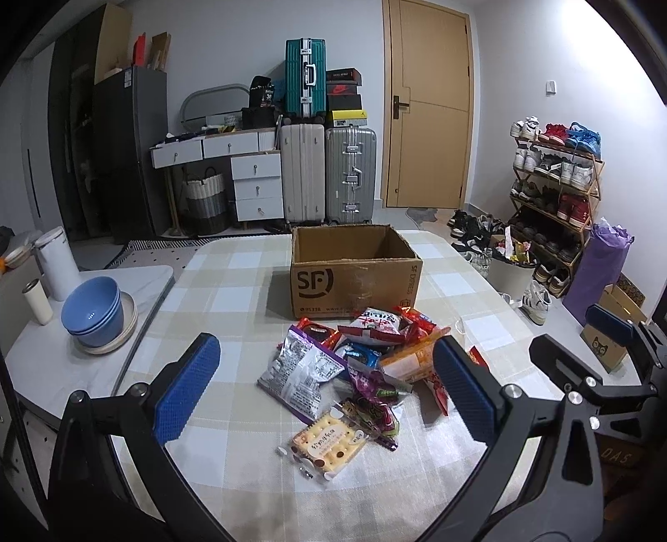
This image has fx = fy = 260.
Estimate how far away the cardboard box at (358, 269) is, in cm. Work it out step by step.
True span ≈ 25.5 cm
Endpoints: (290, 273), (422, 267)
Span in the image = √((422 − 290)² + (273 − 267)²) = 132 px
Depth = focal length × true span / span in the image = 260 × 25.5 / 132 = 50.2 cm
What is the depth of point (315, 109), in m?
1.98
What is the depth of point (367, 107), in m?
2.41
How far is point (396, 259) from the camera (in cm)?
47.9
